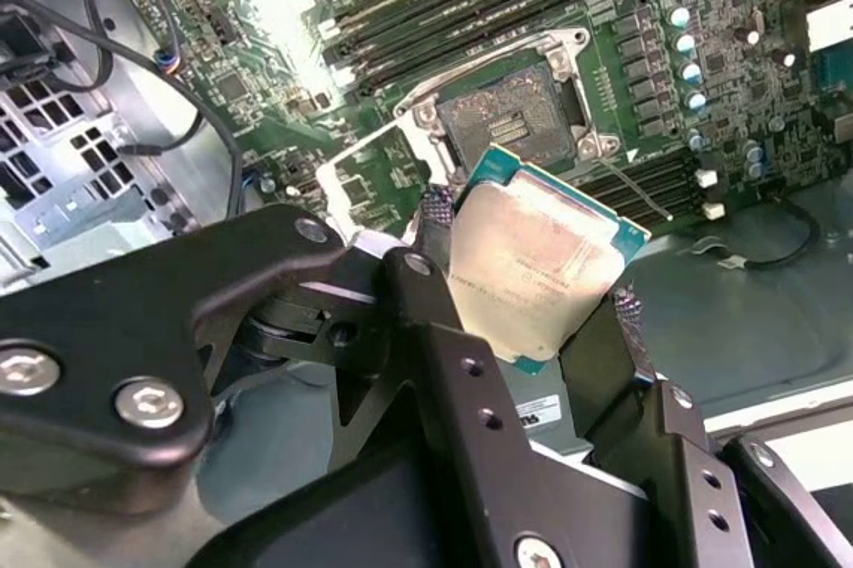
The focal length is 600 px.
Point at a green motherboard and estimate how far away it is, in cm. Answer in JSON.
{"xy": [659, 72], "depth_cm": 28.7}
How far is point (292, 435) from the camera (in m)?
0.329
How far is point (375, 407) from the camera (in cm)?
9.6
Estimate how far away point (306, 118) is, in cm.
30.6
